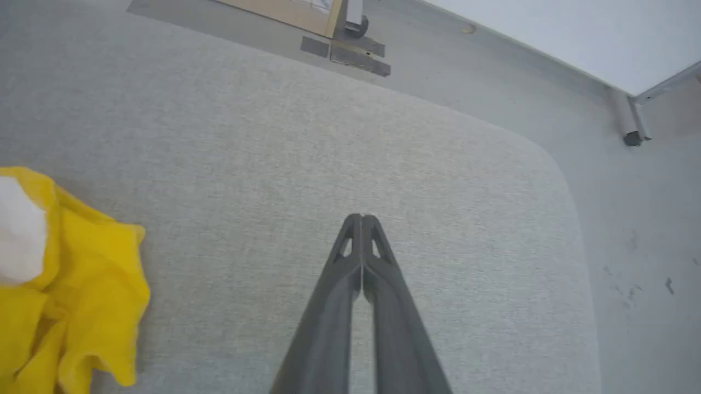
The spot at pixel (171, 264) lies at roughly 169 mm from the camera.
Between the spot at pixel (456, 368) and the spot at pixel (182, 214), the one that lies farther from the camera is the spot at pixel (456, 368).
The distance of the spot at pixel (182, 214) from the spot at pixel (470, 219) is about 247 mm.
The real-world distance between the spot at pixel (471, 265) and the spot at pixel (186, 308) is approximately 229 mm.
